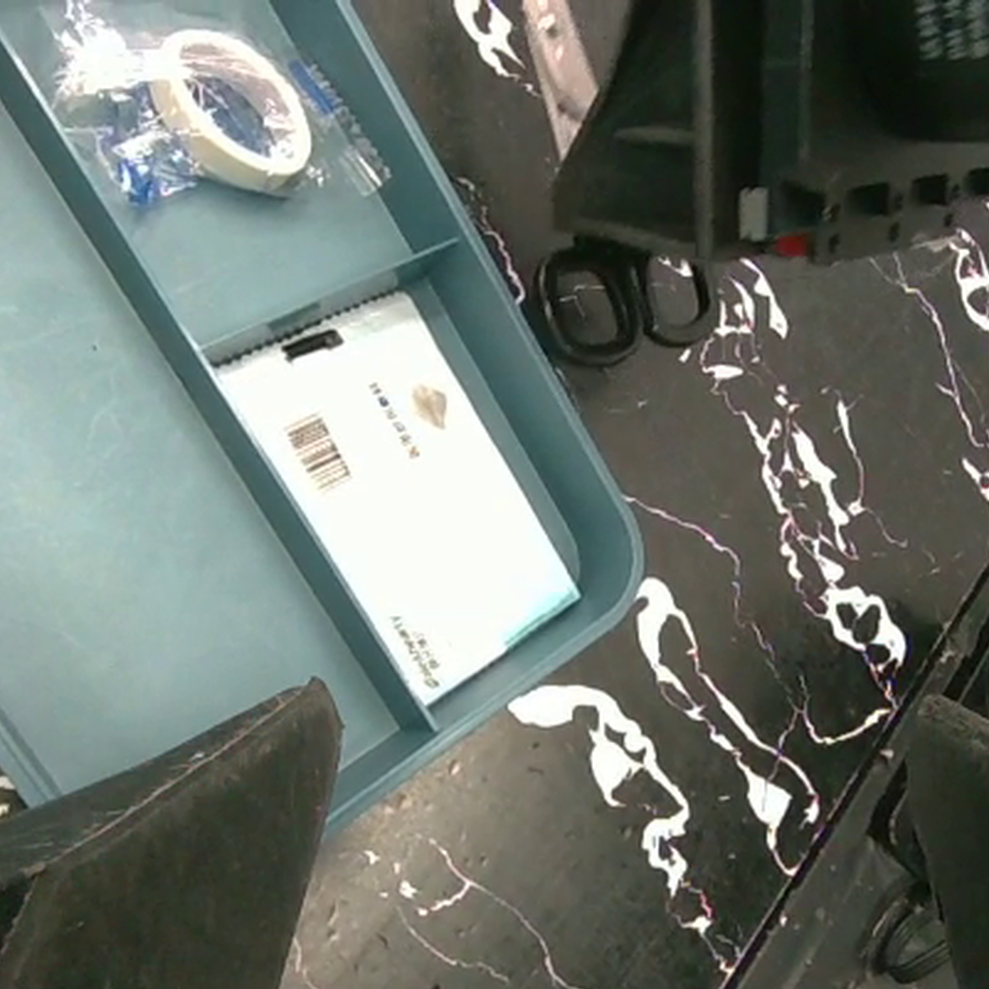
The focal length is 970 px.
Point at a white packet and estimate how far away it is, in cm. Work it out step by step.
Position in the image: (413, 494)
Edge pixels: (308, 332), (506, 647)
Span in the image = √((506 - 308)² + (647 - 332)²) = 372 px
Physical span ≈ 9.6 cm
Depth = focal length · physical span / span in the image = 970 · 9.6 / 372 = 25.0 cm
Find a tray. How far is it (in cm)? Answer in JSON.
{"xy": [6, 445], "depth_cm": 21.2}
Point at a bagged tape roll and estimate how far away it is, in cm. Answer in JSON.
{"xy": [230, 104], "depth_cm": 23.0}
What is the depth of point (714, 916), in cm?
30.4
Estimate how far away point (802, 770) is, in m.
0.33
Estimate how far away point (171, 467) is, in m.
0.23
